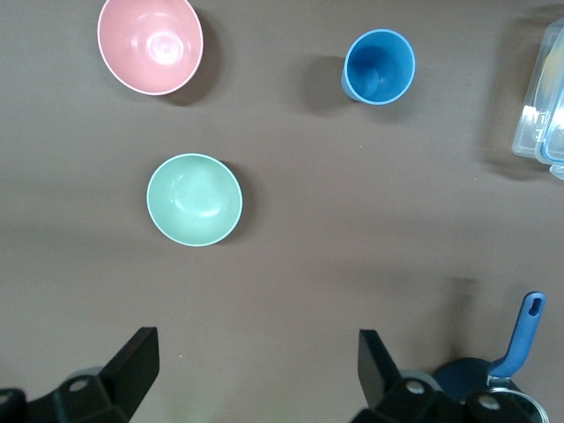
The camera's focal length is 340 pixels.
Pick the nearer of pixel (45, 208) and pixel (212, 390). Pixel (45, 208)
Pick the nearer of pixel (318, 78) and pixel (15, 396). Pixel (15, 396)
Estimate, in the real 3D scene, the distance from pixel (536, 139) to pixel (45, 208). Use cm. 75.7 centimeters
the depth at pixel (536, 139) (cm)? 49.2 centimeters
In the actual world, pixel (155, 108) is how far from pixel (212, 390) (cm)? 50.3 centimeters
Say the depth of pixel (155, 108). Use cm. 50.8 centimeters
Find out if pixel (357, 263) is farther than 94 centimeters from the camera No
